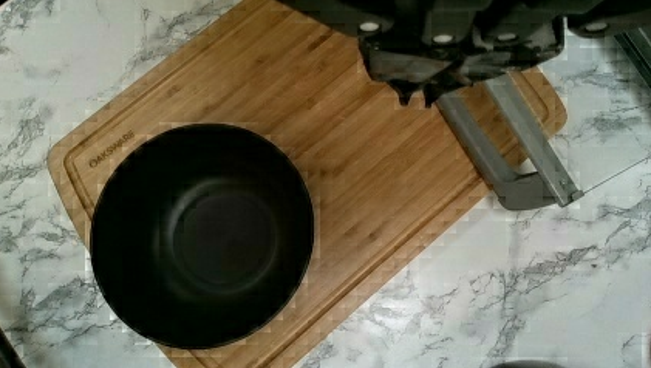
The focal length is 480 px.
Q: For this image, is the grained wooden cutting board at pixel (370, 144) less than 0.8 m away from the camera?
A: yes
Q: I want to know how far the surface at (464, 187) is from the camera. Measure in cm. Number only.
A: 42.3
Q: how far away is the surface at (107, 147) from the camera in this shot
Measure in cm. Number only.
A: 45.0
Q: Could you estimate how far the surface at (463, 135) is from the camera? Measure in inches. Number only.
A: 16.4
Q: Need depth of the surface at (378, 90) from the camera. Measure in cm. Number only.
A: 44.4
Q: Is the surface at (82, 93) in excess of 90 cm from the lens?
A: no
